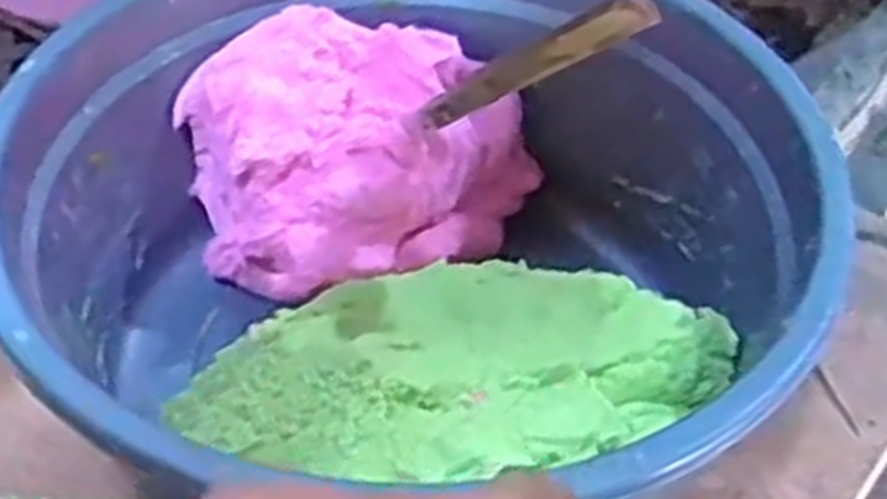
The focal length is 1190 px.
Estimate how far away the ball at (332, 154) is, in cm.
71.9
